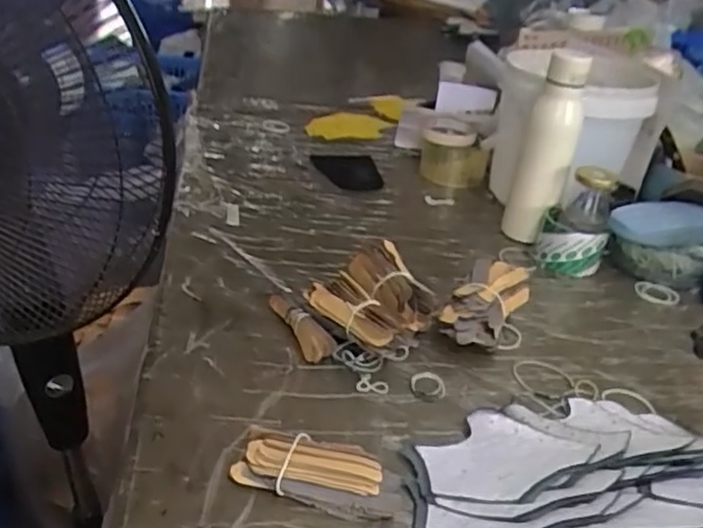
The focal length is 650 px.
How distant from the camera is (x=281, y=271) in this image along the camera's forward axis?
0.732m

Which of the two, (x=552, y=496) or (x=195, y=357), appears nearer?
(x=552, y=496)

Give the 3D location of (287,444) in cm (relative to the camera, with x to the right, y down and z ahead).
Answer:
(-4.8, 13.6, 49.2)

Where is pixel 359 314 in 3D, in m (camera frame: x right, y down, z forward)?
(0.007, 0.047, 0.609)

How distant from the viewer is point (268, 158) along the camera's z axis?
99.8 cm

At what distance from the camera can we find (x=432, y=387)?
59.3 cm

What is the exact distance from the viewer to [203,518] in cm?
44.3

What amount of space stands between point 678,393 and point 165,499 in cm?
48.0

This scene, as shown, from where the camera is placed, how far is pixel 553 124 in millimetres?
770

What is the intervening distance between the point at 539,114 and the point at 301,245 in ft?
1.073

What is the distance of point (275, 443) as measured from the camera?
19.30 inches

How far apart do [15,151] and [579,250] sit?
60.2 cm

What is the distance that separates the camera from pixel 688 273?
78.2cm

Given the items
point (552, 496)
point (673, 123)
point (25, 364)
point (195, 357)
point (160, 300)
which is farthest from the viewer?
point (673, 123)

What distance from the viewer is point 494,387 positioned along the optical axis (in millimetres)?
607

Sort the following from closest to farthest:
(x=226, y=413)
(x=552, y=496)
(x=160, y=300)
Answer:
(x=552, y=496) → (x=226, y=413) → (x=160, y=300)

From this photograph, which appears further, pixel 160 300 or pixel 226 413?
pixel 160 300

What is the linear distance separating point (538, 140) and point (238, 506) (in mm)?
565

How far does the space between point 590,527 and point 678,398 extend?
24.9 cm

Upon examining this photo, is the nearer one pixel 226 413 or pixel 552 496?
pixel 552 496

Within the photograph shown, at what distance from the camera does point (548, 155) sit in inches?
31.53

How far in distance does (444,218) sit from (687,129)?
0.357 meters

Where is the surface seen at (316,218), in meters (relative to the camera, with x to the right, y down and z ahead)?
(-0.046, -0.059, 0.855)
